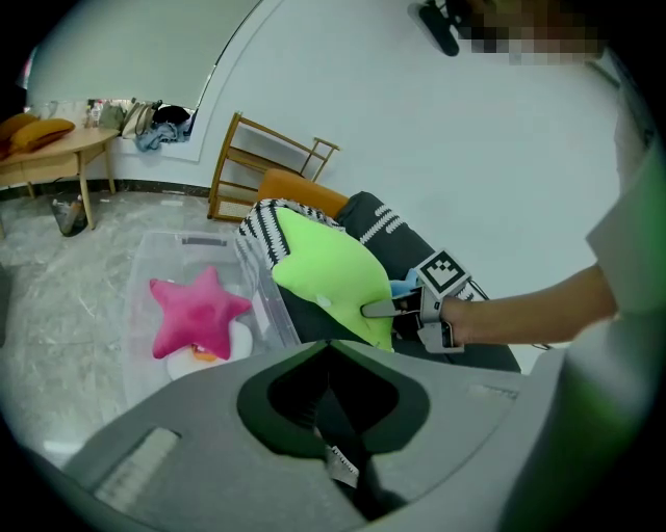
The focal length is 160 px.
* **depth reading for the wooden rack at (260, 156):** 103.6 cm
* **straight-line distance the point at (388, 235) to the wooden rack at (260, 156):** 112.5 cm
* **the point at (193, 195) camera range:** 96.5 cm
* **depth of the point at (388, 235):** 87.7 cm
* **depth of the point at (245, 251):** 64.5 cm
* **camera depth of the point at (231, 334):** 52.6 cm
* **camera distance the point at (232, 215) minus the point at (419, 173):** 17.8 cm
